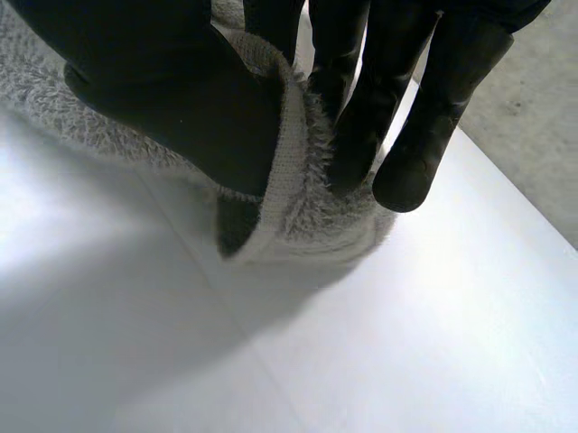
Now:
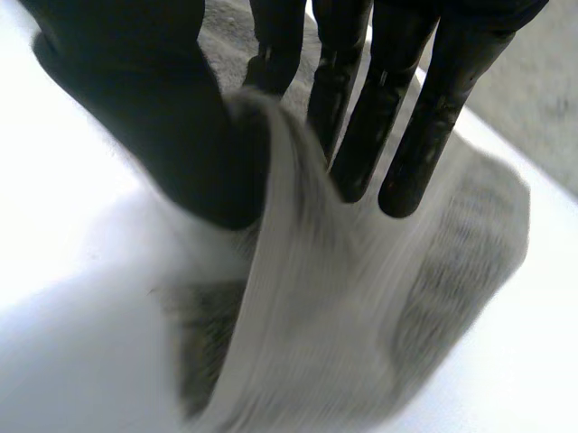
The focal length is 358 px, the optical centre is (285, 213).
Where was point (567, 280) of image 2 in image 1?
[504, 263]
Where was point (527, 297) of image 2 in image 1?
[470, 278]
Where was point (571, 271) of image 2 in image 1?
[508, 255]
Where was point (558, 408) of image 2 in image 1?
[484, 368]
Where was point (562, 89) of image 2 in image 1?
[516, 89]
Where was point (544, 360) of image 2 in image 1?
[477, 331]
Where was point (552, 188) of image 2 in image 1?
[501, 179]
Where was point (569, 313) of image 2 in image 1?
[502, 291]
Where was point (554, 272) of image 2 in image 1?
[494, 256]
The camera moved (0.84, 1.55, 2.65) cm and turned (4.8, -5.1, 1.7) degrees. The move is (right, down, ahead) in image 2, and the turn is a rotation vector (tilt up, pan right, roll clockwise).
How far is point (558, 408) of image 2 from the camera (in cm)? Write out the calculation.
Match in image 1: (484, 368)
Lens distortion: small
Without the rotation = (484, 368) rotated by (-4.8, 5.1, -1.7) degrees = (543, 408)
Parallax in x = 543 - 558 = -15 px
Pixels from centre = 543 - 285 = 258 px
Depth = (focal length * move right - pixels from centre * move ahead) / parallax = (358 * 0.84 - 258 * 2.65) / (-15) = (300.72 - 683.7) / (-15) = -382.98 / (-15) = 25.5 cm
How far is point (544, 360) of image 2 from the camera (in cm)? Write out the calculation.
Match in image 1: (477, 331)
Lens distortion: small
Without the rotation = (477, 331) rotated by (-4.8, 5.1, -1.7) degrees = (532, 366)
Parallax in x = 532 - 544 = -12 px
Pixels from centre = 532 - 285 = 247 px
Depth = (focal length * move right - pixels from centre * move ahead) / parallax = (358 * 0.84 - 247 * 2.65) / (-12) = (300.72 - 654.55) / (-12) = -353.83 / (-12) = 29.5 cm
